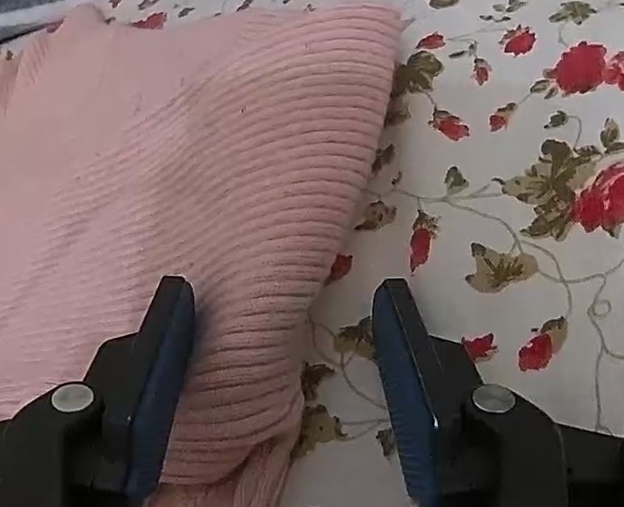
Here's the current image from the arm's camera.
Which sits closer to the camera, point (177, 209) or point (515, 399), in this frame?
The closer one is point (515, 399).
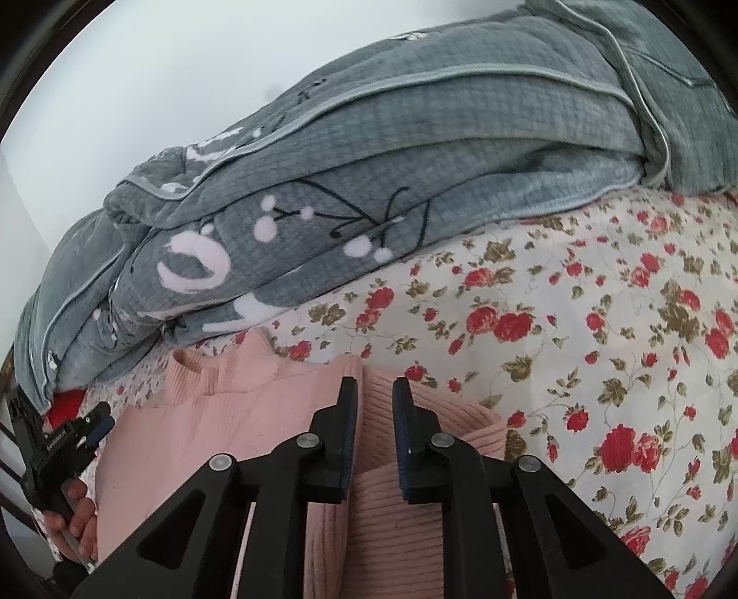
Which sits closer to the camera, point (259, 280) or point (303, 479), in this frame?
The closer one is point (303, 479).
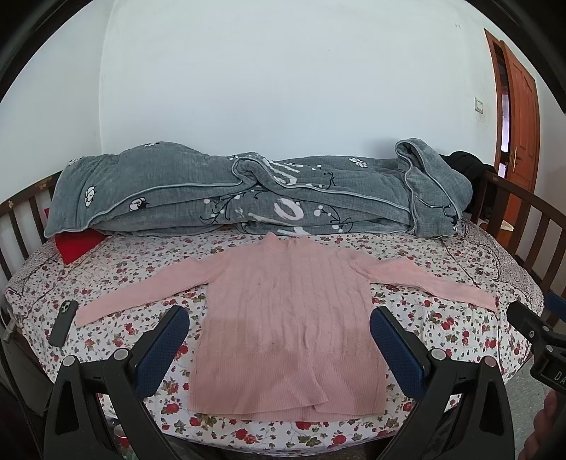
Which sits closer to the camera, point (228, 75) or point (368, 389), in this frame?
The closer one is point (368, 389).
